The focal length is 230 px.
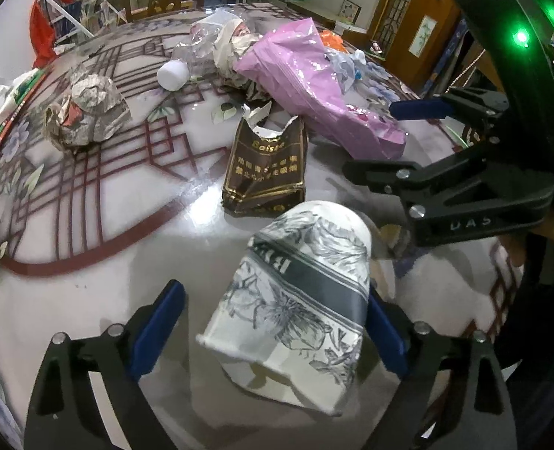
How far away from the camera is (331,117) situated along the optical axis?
0.474 ft

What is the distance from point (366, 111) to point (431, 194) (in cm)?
11.0

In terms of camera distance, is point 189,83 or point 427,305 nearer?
point 427,305

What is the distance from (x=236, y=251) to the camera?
13.2cm

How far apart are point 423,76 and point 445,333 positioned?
8.452ft

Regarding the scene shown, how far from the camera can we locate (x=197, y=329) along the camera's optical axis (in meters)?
0.110

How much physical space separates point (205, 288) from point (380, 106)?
0.887 ft

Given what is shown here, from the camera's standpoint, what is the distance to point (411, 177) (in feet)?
0.323

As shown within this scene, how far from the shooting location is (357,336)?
7.6 centimetres

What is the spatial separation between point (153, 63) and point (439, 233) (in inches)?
13.83

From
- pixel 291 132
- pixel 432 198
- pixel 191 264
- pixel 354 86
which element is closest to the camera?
pixel 432 198

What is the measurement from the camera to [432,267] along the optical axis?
14.8 cm

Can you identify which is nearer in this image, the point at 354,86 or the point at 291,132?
the point at 291,132

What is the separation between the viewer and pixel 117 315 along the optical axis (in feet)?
0.335

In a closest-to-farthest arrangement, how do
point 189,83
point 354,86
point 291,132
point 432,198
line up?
point 432,198
point 291,132
point 189,83
point 354,86

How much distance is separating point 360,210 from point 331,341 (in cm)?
10.6

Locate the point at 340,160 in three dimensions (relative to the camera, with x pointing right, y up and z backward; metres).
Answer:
(0.052, 0.052, -0.177)

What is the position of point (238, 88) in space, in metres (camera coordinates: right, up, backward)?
(-0.037, 0.132, -0.191)

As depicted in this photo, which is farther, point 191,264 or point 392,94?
point 392,94

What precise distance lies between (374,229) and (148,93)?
25.2cm

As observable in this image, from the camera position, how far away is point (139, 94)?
18.4cm

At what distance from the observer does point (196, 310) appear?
11.4 centimetres

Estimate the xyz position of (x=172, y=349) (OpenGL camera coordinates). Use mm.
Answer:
(-56, -68, -102)
